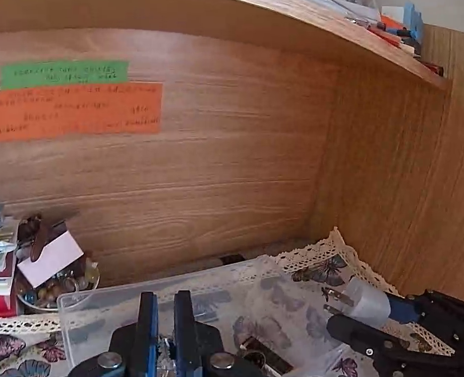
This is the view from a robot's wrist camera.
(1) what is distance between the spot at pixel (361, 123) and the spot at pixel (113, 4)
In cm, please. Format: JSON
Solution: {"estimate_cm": 42.4}
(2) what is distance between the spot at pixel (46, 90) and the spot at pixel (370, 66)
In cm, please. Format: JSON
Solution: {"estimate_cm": 39.7}
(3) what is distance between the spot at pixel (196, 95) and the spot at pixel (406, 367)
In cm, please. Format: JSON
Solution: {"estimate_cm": 36.2}
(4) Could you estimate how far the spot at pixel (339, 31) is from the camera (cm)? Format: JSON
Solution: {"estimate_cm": 18.1}
